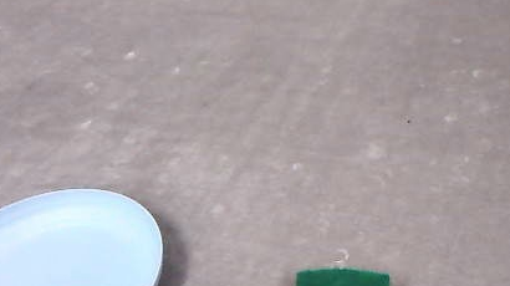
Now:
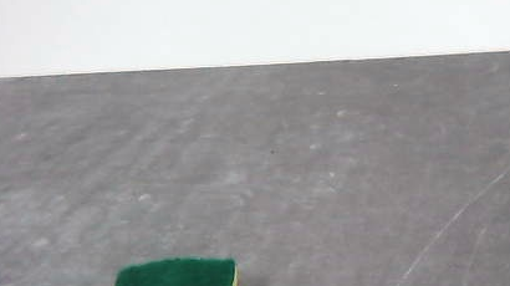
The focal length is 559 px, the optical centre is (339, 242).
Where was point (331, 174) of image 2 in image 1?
[466, 159]
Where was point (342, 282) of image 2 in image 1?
out of view
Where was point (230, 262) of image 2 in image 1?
[385, 276]
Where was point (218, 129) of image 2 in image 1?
[356, 84]
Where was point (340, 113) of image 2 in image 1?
[475, 73]
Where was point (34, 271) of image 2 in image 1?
[217, 241]
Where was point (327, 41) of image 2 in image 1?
out of view
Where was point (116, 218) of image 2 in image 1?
[276, 188]
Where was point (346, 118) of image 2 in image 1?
[482, 82]
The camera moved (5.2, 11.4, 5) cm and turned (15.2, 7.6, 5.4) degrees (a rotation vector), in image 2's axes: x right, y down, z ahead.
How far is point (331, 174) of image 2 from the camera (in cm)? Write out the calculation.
In image 1: (466, 159)
Lens distortion: small
Without the rotation = (466, 159) rotated by (-15.2, -7.6, -5.4) degrees = (388, 301)
Parallax in y = 301 - 174 = 127 px
Pixels from centre = 301 - 242 = 59 px
Depth = (focal length · move down - pixels from centre · move ahead) / parallax = (559 · 11.4 - 59 · 5) / 127 = (6372.6 - 295) / 127 = 6077.6 / 127 = 47.9 cm
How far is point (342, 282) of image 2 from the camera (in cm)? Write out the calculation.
In image 1: out of view, so can't triangulate
Estimated depth ≈ 35.2 cm
